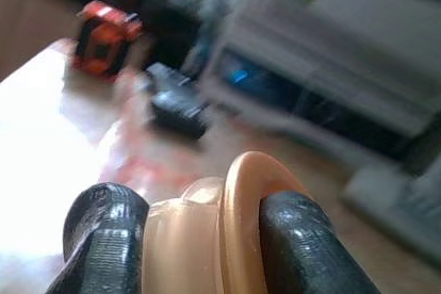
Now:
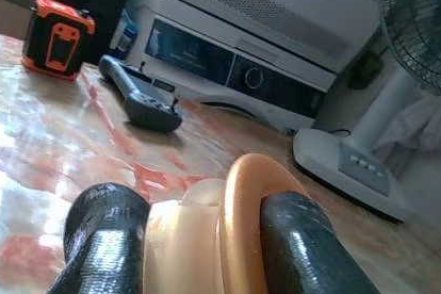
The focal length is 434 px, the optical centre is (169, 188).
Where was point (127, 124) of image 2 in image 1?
[153, 128]
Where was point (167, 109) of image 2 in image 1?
[192, 115]
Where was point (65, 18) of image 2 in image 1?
[105, 22]
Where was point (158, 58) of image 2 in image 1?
[226, 81]
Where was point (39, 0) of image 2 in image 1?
[89, 5]
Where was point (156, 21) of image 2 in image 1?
[227, 45]
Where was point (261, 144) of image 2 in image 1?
[312, 172]
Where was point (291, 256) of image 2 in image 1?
on the gripper
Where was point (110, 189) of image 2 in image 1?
on the gripper
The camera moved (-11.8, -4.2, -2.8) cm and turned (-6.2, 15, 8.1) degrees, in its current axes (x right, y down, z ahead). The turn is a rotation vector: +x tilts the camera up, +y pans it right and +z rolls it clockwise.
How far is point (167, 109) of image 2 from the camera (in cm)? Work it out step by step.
In image 1: (192, 115)
Lens distortion: small
Corrected for the turn = (192, 115) rotated by (6.2, -15, -8.1) degrees = (62, 69)
Shift in x = 62 - 167 = -105 px
Pixels from centre = 62 - 169 = -107 px
Depth = (focal length * move right - pixels from centre * move ahead) / shift = (434 * (-11.8) - (-107) * (-2.8)) / (-105) = (-5121.2 - 299.6) / (-105) = -5420.8 / (-105) = 51.6 cm
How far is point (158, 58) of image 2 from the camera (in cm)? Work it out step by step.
In image 1: (226, 81)
Lens distortion: small
Corrected for the turn = (226, 81) rotated by (6.2, -15, -8.1) degrees = (92, 30)
Shift in x = 92 - 158 = -66 px
Pixels from centre = 92 - 169 = -77 px
Depth = (focal length * move right - pixels from centre * move ahead) / shift = (434 * (-11.8) - (-77) * (-2.8)) / (-66) = (-5121.2 - 215.6) / (-66) = -5336.8 / (-66) = 80.9 cm
